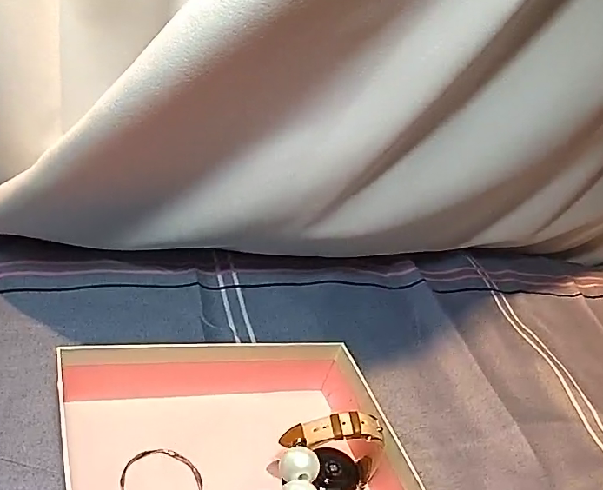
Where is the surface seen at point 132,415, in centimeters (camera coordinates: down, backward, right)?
(10.9, -32.5, -11.2)

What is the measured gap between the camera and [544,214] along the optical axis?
56.9 cm

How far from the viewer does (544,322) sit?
1.837 ft

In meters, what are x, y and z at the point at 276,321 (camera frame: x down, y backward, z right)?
(0.065, -0.447, -0.021)

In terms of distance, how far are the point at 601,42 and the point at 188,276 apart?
41.8cm

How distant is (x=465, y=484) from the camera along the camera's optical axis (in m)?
0.344

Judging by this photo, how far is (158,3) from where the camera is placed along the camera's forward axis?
359 millimetres

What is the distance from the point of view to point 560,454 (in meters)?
0.387

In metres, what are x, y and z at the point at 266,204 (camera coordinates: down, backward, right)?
(-0.030, -0.388, -0.025)

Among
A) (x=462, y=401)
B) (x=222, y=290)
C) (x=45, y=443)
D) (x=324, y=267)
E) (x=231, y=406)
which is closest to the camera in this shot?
(x=45, y=443)

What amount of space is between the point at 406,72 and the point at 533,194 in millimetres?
283

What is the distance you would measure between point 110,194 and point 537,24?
0.349 metres

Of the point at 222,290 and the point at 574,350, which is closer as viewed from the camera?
the point at 222,290

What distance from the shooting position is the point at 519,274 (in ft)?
2.090

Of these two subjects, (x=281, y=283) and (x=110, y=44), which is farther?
(x=281, y=283)

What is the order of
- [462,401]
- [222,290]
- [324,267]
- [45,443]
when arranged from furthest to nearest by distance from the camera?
[324,267]
[222,290]
[462,401]
[45,443]

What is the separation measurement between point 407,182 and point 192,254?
0.207m

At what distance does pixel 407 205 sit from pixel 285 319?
14.1cm

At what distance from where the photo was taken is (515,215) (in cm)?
55.9

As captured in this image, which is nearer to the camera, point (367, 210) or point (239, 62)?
point (239, 62)

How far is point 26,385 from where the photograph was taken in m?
0.320

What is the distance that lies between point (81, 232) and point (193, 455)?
205mm

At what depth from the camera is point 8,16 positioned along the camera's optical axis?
1.052 feet
